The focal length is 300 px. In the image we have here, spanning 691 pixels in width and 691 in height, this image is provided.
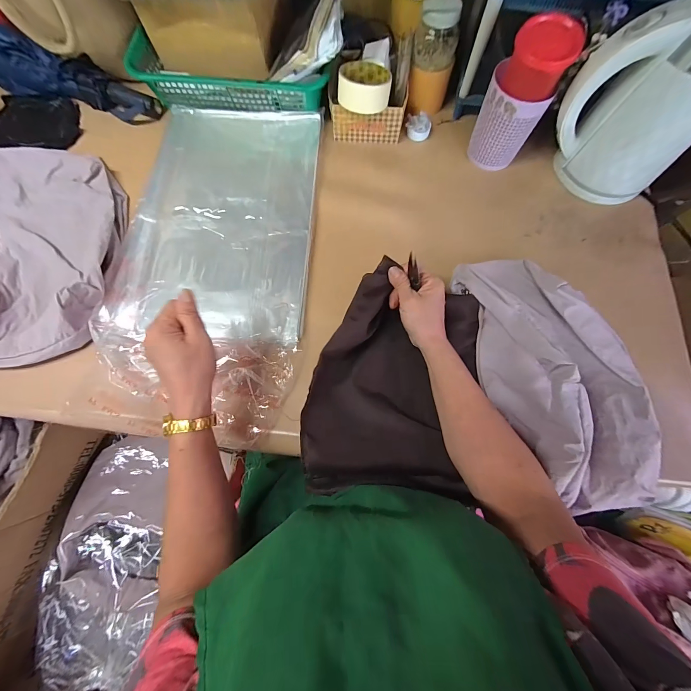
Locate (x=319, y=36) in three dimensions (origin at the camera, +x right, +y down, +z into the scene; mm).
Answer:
(-39, -463, 449)

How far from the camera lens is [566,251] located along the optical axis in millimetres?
484

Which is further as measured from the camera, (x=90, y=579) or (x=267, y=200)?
(x=90, y=579)

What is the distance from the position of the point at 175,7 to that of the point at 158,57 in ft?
0.373

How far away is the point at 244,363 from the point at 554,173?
61.3 centimetres

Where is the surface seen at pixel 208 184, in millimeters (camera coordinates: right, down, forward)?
(-229, -270, 502)

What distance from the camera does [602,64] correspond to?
37.7 cm

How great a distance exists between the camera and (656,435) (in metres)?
0.371

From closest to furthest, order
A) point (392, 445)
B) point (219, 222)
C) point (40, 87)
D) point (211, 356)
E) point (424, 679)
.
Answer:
point (424, 679) < point (211, 356) < point (392, 445) < point (219, 222) < point (40, 87)

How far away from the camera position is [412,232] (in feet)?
1.751

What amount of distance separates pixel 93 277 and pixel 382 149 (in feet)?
1.693

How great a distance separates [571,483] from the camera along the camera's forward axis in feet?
1.161

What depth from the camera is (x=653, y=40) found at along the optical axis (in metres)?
0.347

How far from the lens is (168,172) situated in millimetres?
504

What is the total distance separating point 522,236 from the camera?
1.601 feet

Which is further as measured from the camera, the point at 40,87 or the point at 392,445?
the point at 40,87

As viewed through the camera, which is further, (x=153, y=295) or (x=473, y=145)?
(x=473, y=145)

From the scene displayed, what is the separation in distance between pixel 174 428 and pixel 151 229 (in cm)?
34.2

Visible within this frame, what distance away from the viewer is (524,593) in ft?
0.694

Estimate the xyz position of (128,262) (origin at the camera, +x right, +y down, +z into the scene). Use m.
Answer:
(-0.334, -0.129, 0.462)

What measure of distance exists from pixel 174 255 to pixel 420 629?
20.45 inches

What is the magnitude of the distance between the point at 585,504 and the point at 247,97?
0.807 metres

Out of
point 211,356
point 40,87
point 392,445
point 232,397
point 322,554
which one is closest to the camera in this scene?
point 322,554
